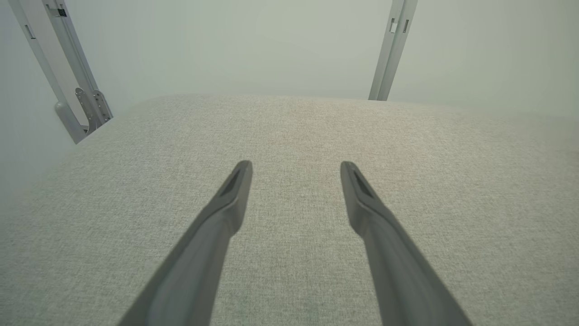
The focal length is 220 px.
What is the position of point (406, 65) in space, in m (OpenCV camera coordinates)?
(0.364, -0.284, 0.682)

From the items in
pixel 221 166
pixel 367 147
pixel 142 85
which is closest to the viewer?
pixel 221 166

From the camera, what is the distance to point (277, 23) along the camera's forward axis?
0.598 metres

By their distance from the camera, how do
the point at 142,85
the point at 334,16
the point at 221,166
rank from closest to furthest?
the point at 221,166
the point at 334,16
the point at 142,85

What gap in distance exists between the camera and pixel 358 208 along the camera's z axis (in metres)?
0.086

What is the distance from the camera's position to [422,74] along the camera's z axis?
0.698 m

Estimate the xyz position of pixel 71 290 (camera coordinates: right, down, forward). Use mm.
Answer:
(-154, 94, 146)

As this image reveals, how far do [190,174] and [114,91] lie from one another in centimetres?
68.6

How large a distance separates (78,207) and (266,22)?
0.586 m

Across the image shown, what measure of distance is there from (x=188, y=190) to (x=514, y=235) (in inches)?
12.19

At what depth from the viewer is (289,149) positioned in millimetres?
275

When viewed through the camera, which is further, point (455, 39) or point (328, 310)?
point (455, 39)

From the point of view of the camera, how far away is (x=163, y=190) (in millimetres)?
217

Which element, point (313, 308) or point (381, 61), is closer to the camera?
point (313, 308)

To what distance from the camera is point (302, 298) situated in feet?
0.503

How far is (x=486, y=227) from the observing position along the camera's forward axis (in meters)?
0.200

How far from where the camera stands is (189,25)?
0.585 metres

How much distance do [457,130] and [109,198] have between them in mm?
459

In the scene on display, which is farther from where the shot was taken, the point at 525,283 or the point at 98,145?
the point at 98,145

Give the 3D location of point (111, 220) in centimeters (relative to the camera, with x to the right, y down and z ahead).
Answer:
(-15.7, 5.5, 18.9)

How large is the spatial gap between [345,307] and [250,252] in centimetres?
7.9

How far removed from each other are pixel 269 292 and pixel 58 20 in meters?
0.844

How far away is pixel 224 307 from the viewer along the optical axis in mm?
147
